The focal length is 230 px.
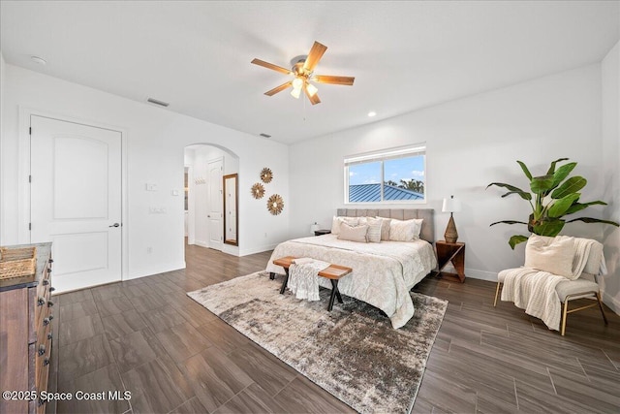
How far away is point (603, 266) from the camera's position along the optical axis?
2268mm

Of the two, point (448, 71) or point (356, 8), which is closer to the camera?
point (356, 8)

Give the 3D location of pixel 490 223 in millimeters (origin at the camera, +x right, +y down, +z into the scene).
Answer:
(2833, 258, 3570)

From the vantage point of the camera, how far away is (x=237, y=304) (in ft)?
9.09

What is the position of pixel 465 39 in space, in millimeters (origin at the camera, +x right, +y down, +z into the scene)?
(1634, -1761, 2393)

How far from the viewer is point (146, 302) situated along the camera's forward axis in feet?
9.42

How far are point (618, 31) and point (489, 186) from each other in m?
1.95

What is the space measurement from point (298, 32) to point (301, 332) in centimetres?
295

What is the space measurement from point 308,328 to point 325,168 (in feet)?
13.4

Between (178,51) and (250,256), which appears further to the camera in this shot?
(250,256)

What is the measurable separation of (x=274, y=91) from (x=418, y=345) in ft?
10.3

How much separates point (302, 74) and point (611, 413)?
11.6 feet

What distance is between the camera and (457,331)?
2225mm

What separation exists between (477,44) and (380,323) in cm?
317

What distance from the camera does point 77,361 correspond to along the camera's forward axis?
1825 millimetres

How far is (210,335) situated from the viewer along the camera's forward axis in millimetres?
2164

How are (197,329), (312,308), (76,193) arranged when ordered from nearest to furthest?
(197,329) → (312,308) → (76,193)

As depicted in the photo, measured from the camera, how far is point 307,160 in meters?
6.10

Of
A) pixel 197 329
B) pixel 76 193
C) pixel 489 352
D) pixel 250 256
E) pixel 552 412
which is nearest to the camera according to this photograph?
pixel 552 412

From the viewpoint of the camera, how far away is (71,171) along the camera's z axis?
3.25 m

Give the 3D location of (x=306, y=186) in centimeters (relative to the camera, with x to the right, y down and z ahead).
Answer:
(-9, -55, 612)

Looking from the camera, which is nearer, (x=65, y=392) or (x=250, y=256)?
(x=65, y=392)

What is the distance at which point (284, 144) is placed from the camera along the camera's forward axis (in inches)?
256
